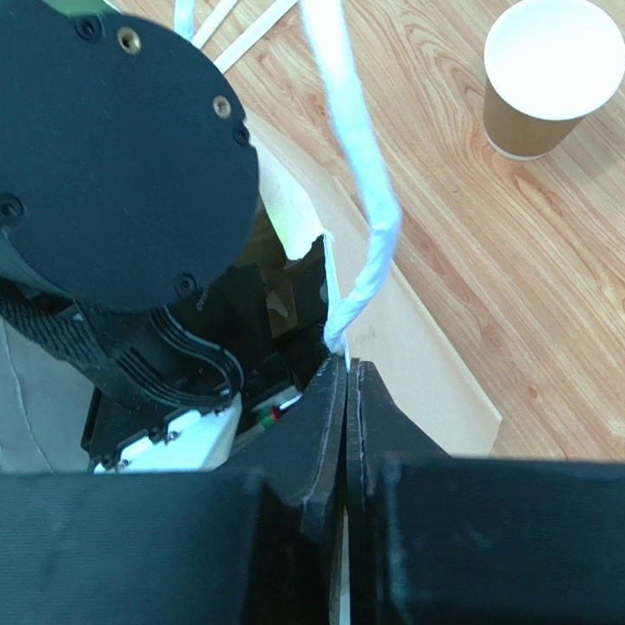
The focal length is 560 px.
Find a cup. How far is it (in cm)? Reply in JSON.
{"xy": [555, 49], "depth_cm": 35.9}
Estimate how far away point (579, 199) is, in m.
0.43
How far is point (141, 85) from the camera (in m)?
0.11
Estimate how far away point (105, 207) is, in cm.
10.5
